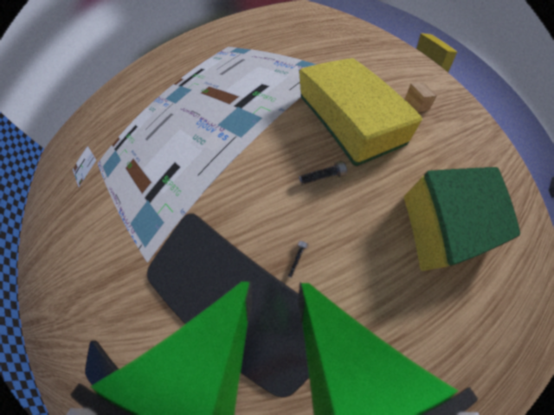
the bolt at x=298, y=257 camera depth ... 13.0cm
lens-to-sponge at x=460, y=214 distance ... 8.8cm
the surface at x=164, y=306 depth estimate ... 13.2cm
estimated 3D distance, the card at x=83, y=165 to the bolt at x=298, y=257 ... 37.5cm
